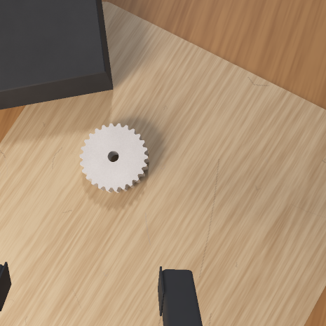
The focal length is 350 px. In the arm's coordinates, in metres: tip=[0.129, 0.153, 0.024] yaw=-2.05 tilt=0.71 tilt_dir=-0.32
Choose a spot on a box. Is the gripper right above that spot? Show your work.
Box: pixel (13, 50)
Where the gripper would land, going straight down: (115, 259)
Gap right in the picture: about -0.075 m
Gap up in the picture: about 0.146 m
Picture right, in the arm's axes = (cos(yaw), sin(yaw)) = (cos(-2.05), sin(-2.05)) = (-0.461, -0.887)
Picture up, in the arm's axes = (-sin(yaw), cos(yaw)) = (0.887, -0.461)
Move = gap right * picture right + gap up * picture up = -0.075 * (-0.461, -0.887) + 0.146 * (0.887, -0.461) = (0.164, -0.001) m
Target = tip + move = (0.129, 0.153) + (0.164, -0.001) = (0.293, 0.152) m
Length of the move = sqrt(0.164^2 + (-0.001)^2) = 0.164 m
Lined up (within 0.02 m)? 0.164 >= 0.02, so no
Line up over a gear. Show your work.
Gear: pixel (110, 147)
Where the gripper would land, going straight down: (115, 259)
Gap right in the picture: about -0.004 m
Gap up in the picture: about 0.077 m
Picture right, in the arm's axes = (cos(yaw), sin(yaw)) = (cos(-2.05), sin(-2.05)) = (-0.461, -0.887)
Picture up, in the arm's axes = (-sin(yaw), cos(yaw)) = (0.887, -0.461)
Move = gap right * picture right + gap up * picture up = -0.004 * (-0.461, -0.887) + 0.077 * (0.887, -0.461) = (0.070, -0.032) m
Target = tip + move = (0.129, 0.153) + (0.070, -0.032) = (0.199, 0.121) m
Length of the move = sqrt(0.070^2 + (-0.032)^2) = 0.077 m
Lined up before the move (within 0.02 m)? 0.077 >= 0.02, so no
